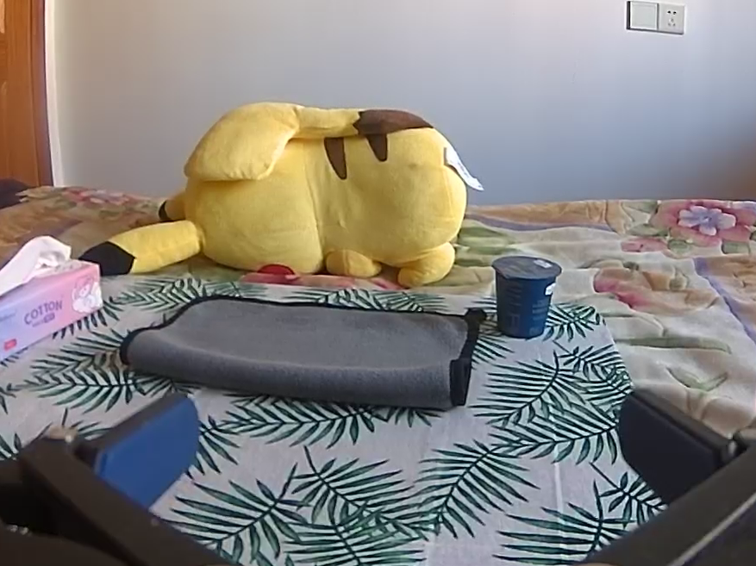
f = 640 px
Q: In the real world, how long is the dark blue cup at (526, 282)?
Options: 0.30m | 0.08m | 0.58m | 0.15m
A: 0.08m
Q: Please report the distance between the lens and the leaf-print cloth at (516, 476).
Options: 0.39m | 0.25m
A: 0.39m
Q: Measure how far the grey towel at (305, 351) and the pink tissue box at (37, 308) are from each other.
Options: 0.48m | 0.86m | 0.15m | 0.27m
A: 0.27m
Q: What's the actual width across the dark blue cup at (526, 282)?
Options: 0.05m | 0.03m
A: 0.05m
Q: which one closer to camera, the yellow plush toy at (348, 192) or the pink tissue box at (37, 308)?
Options: the pink tissue box | the yellow plush toy
A: the pink tissue box
